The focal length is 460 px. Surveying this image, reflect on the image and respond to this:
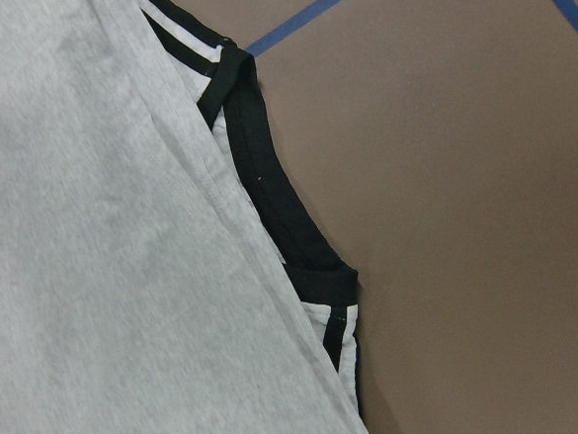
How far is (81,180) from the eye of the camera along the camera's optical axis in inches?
12.82

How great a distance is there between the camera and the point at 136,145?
0.321 meters

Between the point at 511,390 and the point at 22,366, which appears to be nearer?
the point at 511,390

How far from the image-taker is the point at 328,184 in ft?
0.955

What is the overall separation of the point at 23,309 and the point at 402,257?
0.863 ft

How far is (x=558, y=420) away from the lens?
0.817ft

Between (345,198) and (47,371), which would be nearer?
(345,198)

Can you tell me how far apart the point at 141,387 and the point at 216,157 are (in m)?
0.158

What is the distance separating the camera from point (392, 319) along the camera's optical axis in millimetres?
274

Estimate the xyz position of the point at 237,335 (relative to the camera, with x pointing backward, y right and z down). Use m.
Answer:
(-0.288, -0.032, 0.075)

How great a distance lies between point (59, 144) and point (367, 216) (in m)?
0.227

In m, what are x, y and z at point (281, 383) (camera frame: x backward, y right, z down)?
(-0.277, -0.005, 0.101)

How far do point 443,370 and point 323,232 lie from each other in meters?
0.107

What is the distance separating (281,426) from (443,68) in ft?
0.793

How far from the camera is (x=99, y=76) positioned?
13.13 inches

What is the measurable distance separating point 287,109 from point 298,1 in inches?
2.98

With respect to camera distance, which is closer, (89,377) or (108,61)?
(89,377)

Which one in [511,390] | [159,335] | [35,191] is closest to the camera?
[511,390]

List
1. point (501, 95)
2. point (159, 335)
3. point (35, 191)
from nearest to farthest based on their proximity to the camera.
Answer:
point (501, 95), point (159, 335), point (35, 191)

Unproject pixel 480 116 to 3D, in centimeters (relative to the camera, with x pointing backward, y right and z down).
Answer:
(-27.9, 11.7, -6.2)

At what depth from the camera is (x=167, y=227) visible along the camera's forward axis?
1.011 feet

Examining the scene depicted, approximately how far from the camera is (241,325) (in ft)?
0.945

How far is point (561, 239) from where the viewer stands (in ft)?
0.860
